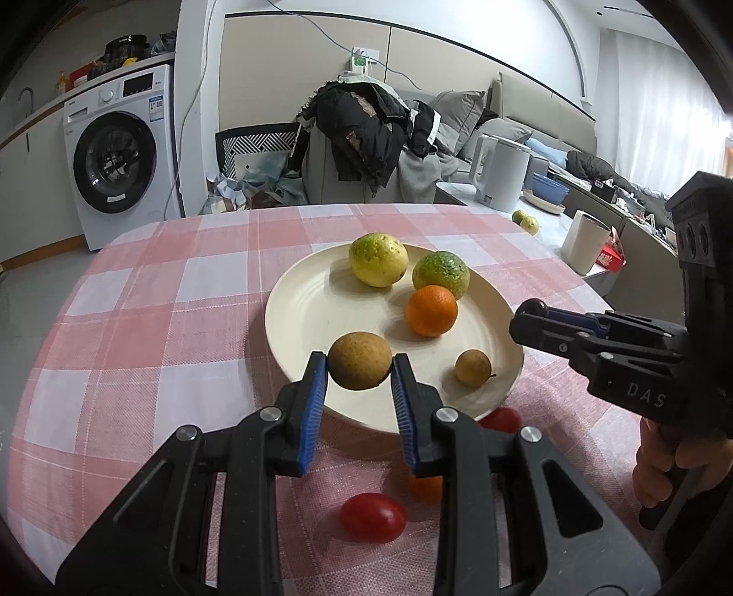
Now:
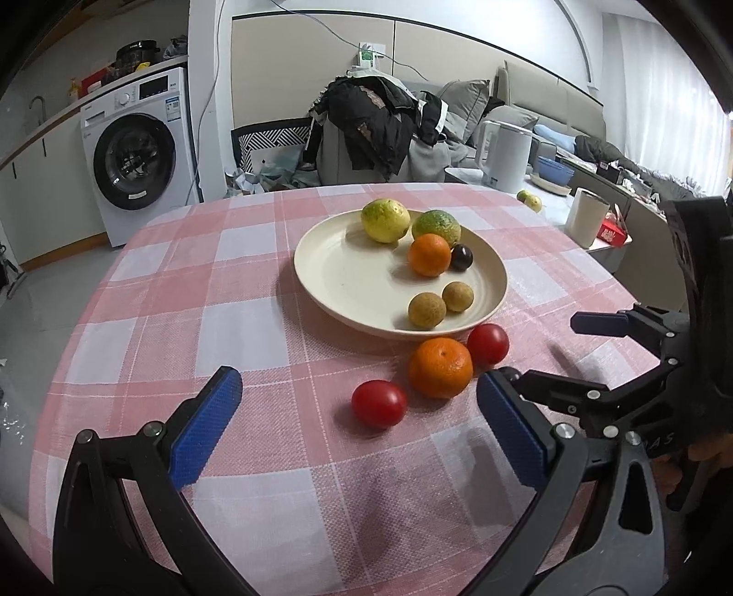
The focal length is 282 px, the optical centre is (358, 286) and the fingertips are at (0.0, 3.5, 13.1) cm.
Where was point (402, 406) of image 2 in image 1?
[399, 523]
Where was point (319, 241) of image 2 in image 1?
[298, 285]
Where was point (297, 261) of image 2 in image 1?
[270, 315]
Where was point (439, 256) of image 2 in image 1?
[445, 316]
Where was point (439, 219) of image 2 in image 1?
[448, 267]
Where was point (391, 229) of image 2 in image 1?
[386, 273]
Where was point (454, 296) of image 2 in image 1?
[468, 370]
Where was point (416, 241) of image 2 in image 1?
[417, 294]
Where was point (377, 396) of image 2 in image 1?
[370, 514]
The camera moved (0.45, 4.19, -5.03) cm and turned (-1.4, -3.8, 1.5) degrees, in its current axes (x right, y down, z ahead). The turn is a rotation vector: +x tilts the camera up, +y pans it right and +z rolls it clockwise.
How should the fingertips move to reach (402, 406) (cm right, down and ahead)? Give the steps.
Match in image 1: (399, 523)
Lens distortion: too large to triangulate
Estimated depth ≈ 14.7 cm
Right of the camera ≈ 2.5 cm
Down from the camera ≈ 6.7 cm
From the fingertips = (right, down, depth) − fingertips = (2.5, 6.7, 14.7) − (0.0, 3.5, 13.1) = (2.5, 3.2, 1.6) cm
Between the fingers? no
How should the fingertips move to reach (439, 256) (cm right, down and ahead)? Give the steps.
Match in image 1: (445, 316)
Lens distortion: small
Without the rotation = (445, 316) rotated by (1.4, 3.8, -1.5) degrees = (466, 307)
Shift in y = 307 − 256 = 51 px
Pixels from centre = 307 − 286 = 21 px
Depth = (focal length × move down − pixels from centre × move ahead) / shift = (282 × 4.19 − 21 × (-5.03)) / 51 = (1181.58 − (-105.63)) / 51 = 1287.21 / 51 = 25.2 cm
Right of the camera ≈ 7.5 cm
Down from the camera ≈ -2.8 cm
From the fingertips = (right, down, depth) − fingertips = (7.5, -2.8, 25.2) − (0.0, 3.5, 13.1) = (7.5, -6.3, 12.1) cm
Between the fingers? no
